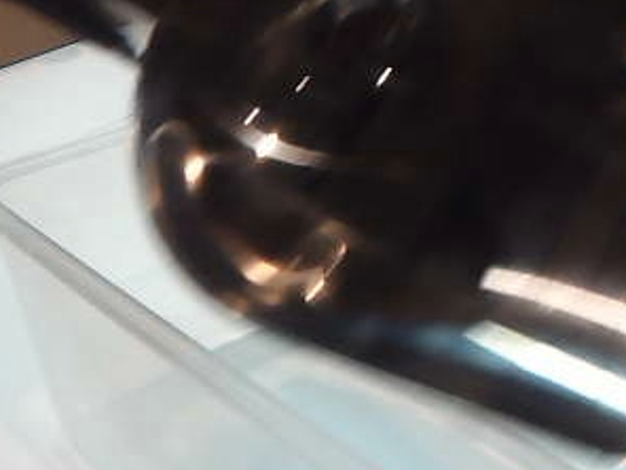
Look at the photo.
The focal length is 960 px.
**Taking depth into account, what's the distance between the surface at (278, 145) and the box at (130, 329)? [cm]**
6.4 cm

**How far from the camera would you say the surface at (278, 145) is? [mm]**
255 mm

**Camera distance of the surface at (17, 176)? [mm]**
333 mm

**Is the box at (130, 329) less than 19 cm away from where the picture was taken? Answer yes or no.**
no

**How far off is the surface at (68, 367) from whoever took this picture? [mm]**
359 mm

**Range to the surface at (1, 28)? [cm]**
78.4 cm

